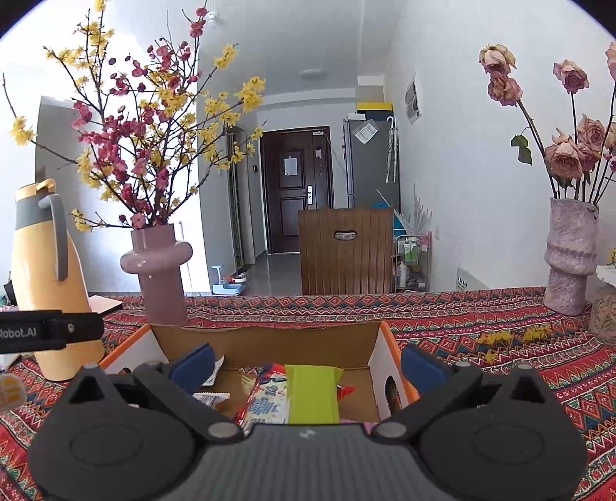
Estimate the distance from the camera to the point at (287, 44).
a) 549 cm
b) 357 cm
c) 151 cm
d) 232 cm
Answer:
d
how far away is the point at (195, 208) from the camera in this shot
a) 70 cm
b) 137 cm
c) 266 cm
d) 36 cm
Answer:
c
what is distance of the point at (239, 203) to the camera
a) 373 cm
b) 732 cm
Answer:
a
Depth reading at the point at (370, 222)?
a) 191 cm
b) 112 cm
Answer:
b
